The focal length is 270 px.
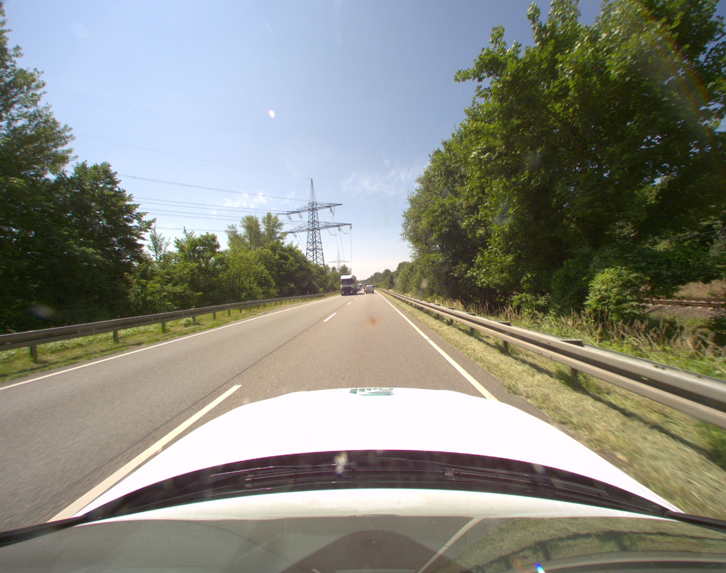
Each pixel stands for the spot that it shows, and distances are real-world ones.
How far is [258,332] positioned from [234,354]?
9.89 ft

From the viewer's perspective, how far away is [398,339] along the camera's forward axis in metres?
7.89

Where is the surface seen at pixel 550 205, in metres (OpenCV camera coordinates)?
(6.51, -2.81, 9.68)

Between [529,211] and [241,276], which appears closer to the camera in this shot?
[529,211]

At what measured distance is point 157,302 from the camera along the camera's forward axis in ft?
47.7

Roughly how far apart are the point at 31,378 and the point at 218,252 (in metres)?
26.0

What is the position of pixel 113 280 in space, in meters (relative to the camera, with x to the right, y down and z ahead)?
(-15.92, -0.26, 17.01)

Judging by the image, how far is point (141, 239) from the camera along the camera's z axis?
1855 centimetres

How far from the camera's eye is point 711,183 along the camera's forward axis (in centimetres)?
692

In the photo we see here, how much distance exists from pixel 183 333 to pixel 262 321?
3.54 m

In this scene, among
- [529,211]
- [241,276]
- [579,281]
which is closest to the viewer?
[579,281]

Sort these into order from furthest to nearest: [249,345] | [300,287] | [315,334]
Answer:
[300,287] > [315,334] > [249,345]

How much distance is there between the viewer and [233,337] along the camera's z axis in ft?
28.2

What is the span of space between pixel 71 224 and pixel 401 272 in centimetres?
3518

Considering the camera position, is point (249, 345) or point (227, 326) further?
point (227, 326)

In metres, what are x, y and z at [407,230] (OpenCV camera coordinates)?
(3.19, -4.30, 21.67)

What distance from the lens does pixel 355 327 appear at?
1018 centimetres

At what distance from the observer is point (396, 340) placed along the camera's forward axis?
761 centimetres

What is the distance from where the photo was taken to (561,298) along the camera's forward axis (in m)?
10.2

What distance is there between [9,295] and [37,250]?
3046 mm

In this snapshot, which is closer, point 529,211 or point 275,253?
point 529,211

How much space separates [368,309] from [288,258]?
36.5 metres

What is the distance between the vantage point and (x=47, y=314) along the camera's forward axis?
11.9 meters
